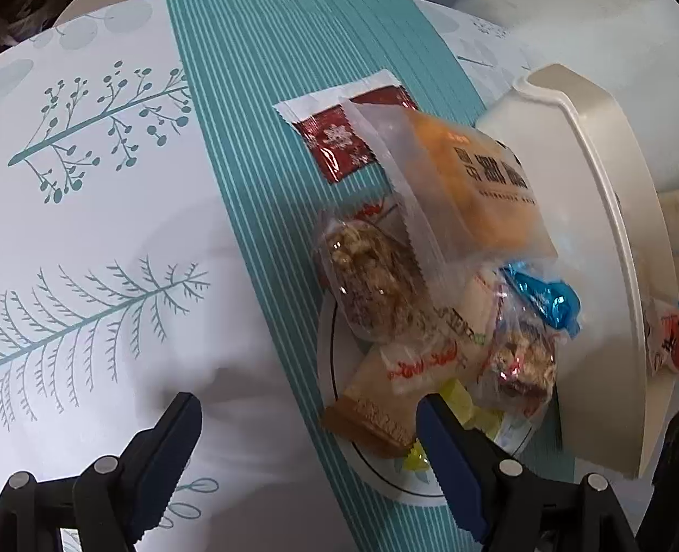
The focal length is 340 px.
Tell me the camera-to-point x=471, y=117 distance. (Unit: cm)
23.5

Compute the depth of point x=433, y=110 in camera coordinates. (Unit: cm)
21.7

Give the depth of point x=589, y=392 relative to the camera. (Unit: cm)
19.2

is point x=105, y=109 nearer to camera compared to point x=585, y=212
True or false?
True

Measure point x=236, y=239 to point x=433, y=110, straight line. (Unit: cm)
17.1

